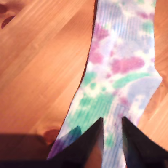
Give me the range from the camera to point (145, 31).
21.2 centimetres.
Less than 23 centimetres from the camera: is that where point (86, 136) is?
Yes.
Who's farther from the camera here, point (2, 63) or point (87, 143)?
Point (2, 63).
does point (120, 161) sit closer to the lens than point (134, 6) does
Yes.
